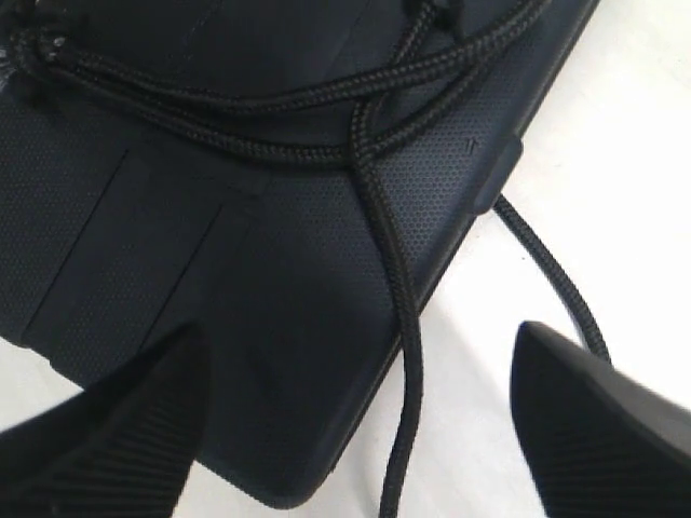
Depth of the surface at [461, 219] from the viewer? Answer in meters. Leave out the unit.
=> 0.176
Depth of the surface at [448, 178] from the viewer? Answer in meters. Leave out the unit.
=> 0.175
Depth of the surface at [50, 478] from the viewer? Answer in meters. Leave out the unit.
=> 0.059
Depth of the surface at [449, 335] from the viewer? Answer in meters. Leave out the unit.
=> 0.228
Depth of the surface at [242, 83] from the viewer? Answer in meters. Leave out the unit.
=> 0.182
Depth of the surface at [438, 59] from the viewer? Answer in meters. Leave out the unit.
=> 0.169
